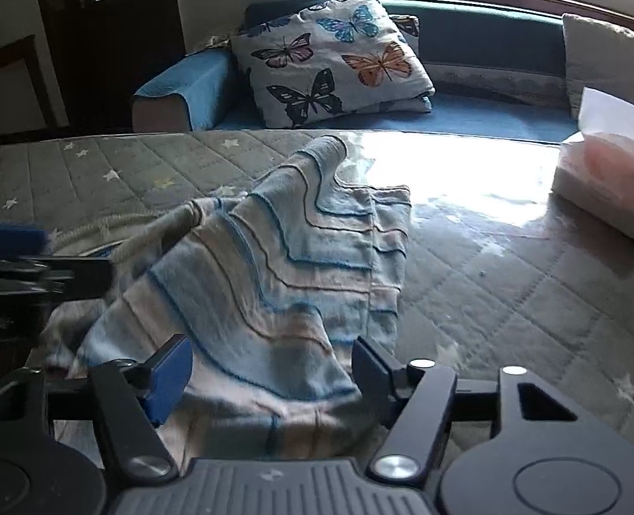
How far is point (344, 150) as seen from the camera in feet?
1.138

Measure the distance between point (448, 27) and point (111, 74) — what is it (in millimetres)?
1847

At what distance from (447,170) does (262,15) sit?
1.557 meters

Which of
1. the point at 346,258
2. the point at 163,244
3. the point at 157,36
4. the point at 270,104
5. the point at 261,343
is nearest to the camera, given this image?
the point at 163,244

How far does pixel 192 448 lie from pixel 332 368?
89 millimetres

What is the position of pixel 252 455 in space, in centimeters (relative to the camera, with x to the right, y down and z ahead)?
(-3.0, 9.9, 19.2)

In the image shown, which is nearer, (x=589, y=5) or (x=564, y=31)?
(x=564, y=31)

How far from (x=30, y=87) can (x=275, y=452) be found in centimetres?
270.4

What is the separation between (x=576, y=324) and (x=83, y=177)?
20.77 inches

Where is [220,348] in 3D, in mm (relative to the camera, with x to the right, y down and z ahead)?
(-55, 53, 235)

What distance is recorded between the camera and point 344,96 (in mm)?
1337

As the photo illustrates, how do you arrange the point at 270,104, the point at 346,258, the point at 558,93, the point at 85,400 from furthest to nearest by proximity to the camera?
the point at 558,93, the point at 270,104, the point at 346,258, the point at 85,400

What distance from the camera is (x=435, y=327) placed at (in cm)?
26.4

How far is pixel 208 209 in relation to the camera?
0.244 m

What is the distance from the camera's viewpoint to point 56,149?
1.759 feet

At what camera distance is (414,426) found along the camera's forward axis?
7.1cm

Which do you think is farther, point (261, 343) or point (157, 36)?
point (157, 36)

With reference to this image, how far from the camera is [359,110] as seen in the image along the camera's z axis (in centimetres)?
137.5

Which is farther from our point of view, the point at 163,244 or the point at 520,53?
the point at 520,53

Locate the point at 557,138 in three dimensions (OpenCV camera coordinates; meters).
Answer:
(0.871, -0.407, 1.293)

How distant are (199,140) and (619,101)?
0.487 m

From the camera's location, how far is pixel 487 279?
295 millimetres

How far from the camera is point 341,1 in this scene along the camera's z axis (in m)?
1.402
